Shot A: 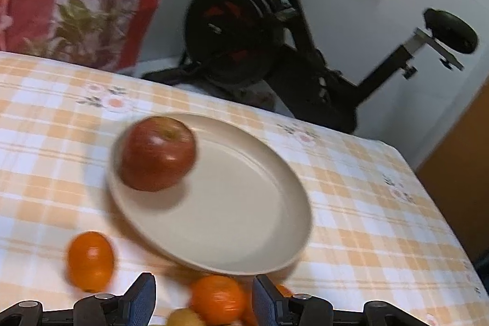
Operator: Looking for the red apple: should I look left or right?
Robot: left
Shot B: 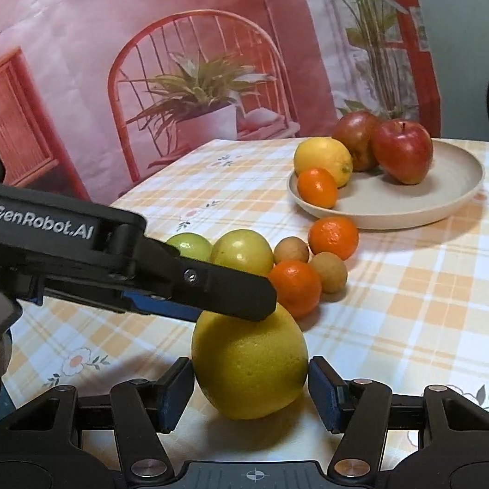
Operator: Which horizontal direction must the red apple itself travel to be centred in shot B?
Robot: left
